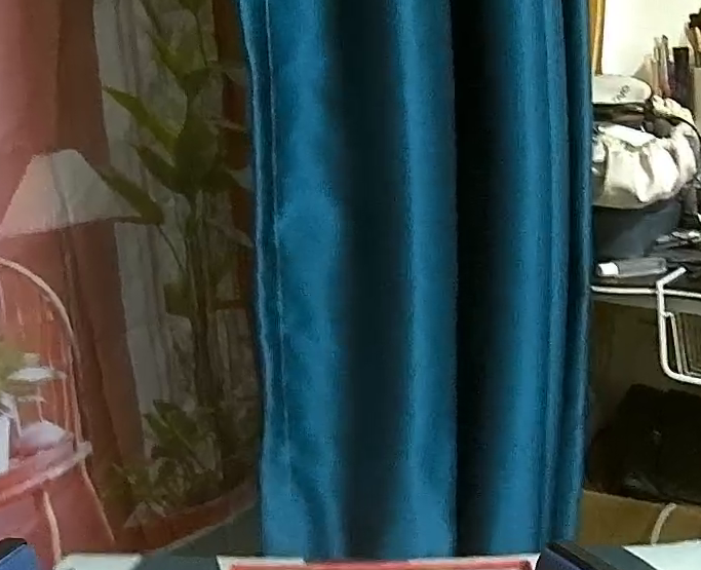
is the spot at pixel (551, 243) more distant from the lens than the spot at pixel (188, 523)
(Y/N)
N
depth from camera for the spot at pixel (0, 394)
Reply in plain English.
The camera is 39.6 in from the spot at pixel (0, 394).
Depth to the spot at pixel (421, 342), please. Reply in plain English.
Close to 27.9 in.
